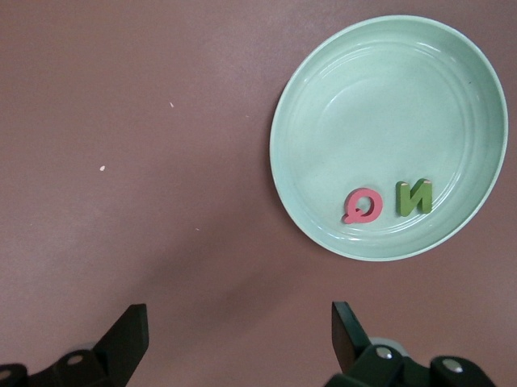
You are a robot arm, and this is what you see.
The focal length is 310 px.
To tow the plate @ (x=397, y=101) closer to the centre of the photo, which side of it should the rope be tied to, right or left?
left
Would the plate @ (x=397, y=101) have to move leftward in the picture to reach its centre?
yes
